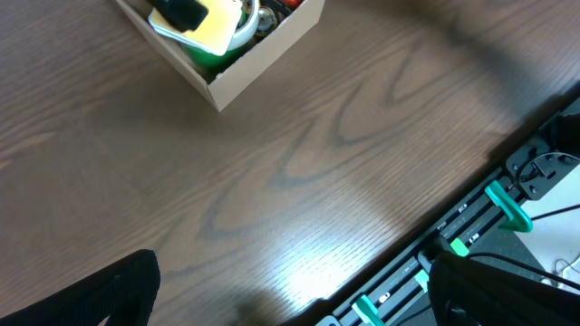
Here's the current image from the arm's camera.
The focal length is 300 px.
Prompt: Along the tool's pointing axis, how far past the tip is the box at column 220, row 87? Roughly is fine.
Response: Around 10 in forward.

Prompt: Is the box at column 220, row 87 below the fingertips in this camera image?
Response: No.

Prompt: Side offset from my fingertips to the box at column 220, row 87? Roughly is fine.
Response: 3 in to the left.

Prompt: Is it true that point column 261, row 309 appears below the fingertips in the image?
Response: Yes.

